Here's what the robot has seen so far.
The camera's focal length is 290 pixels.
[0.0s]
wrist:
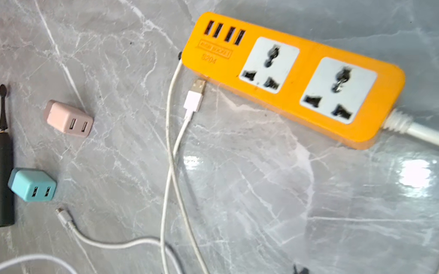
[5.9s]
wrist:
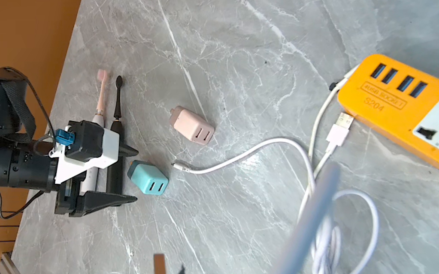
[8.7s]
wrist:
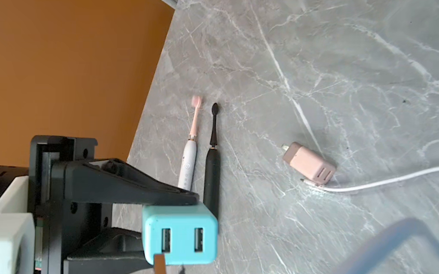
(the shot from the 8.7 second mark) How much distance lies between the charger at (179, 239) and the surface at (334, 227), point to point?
26.9 cm

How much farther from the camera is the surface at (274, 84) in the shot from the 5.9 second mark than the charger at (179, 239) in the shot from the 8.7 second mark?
19.9 cm

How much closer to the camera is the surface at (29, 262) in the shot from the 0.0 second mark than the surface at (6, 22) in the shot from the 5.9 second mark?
22.2 cm

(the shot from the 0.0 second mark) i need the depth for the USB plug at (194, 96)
27.8 cm

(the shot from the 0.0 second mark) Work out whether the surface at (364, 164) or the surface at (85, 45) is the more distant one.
the surface at (85, 45)

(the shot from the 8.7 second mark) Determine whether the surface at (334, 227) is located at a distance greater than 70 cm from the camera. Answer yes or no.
no

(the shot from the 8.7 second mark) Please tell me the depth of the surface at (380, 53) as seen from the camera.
39.2 cm

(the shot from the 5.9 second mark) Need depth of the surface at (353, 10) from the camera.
32.6 cm

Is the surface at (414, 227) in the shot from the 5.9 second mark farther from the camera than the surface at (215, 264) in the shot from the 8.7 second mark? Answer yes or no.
no

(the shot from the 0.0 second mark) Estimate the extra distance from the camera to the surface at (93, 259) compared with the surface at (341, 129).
10.2 cm

